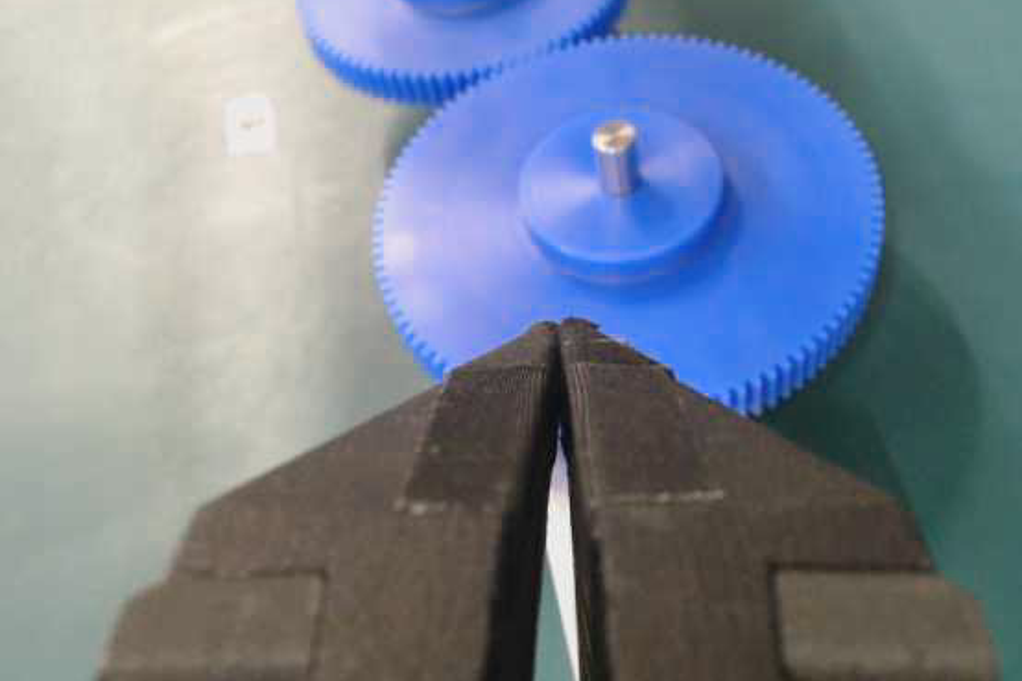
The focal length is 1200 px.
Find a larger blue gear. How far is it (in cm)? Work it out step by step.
Position in the image: (735, 272)
Edge pixels: (384, 187), (880, 244)
Size in the image = √((880 - 384)² + (244 - 187)²) = 499 px
Actual size ≈ 14.7 cm
Depth = focal length × actual size / size in the image = 1200 × 14.7 / 499 = 35.4 cm
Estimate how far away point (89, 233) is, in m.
0.438
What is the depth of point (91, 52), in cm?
50.0
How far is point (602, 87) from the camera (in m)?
0.378
